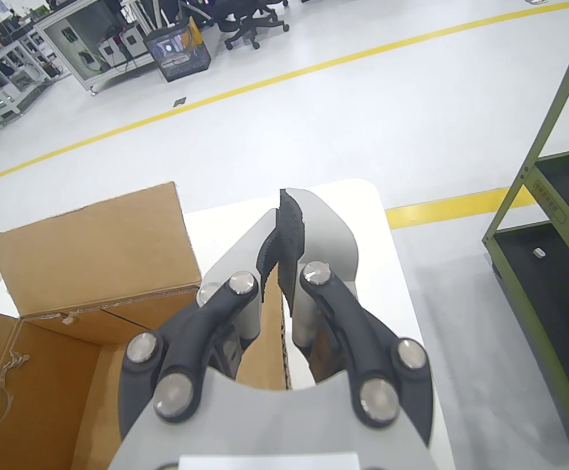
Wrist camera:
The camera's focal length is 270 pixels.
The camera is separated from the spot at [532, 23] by 1.6 m.
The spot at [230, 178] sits 1.6 m from the camera.
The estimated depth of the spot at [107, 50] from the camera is 2.7 m.
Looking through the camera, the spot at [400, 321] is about 0.4 m away.
